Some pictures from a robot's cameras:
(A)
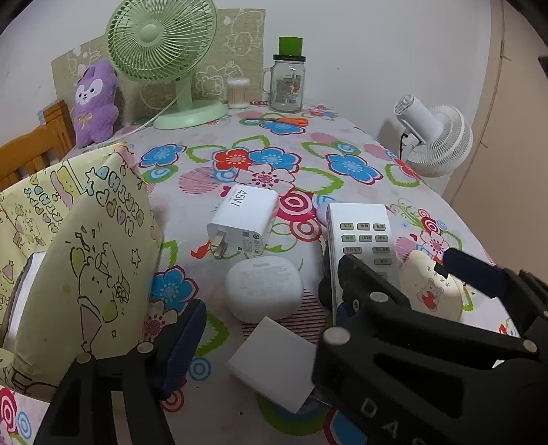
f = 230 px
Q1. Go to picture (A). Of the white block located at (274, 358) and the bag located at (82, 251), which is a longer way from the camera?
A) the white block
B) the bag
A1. A)

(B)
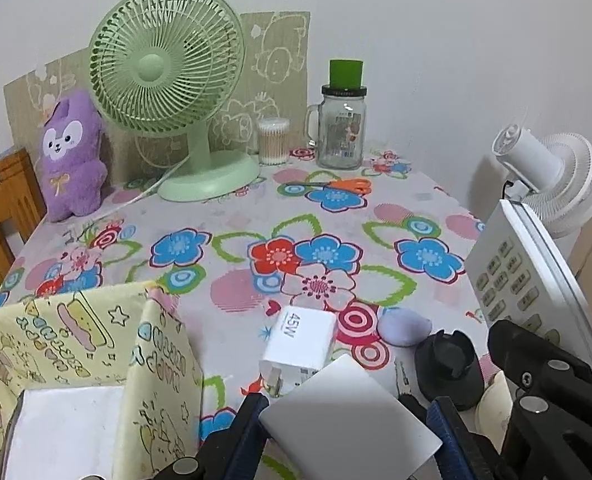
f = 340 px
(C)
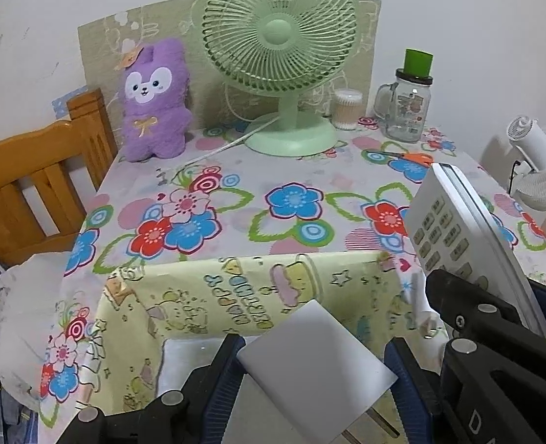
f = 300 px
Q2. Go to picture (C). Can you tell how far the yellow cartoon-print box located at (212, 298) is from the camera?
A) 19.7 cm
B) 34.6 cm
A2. A)

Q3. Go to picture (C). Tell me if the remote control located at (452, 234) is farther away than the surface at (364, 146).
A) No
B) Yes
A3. A)

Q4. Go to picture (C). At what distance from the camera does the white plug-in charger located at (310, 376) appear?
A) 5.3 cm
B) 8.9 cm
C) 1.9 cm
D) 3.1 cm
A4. B)

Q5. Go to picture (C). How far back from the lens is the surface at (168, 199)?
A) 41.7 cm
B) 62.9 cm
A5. A)

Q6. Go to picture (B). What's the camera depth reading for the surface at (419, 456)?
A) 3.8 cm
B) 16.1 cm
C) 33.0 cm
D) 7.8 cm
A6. D)

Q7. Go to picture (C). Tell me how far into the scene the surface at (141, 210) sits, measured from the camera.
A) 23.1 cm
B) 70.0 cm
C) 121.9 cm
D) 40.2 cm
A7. D)

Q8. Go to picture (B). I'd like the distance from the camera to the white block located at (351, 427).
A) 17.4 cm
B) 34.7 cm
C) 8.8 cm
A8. C)

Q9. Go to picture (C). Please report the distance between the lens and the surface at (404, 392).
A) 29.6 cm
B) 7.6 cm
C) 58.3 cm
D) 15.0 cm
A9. B)

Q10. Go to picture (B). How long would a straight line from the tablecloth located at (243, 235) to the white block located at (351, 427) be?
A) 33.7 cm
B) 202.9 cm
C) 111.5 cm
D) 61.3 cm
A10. A)

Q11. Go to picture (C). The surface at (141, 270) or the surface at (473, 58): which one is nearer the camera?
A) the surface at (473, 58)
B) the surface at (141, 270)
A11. B)

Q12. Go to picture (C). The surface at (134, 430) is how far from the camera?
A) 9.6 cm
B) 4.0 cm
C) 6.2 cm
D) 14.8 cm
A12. C)

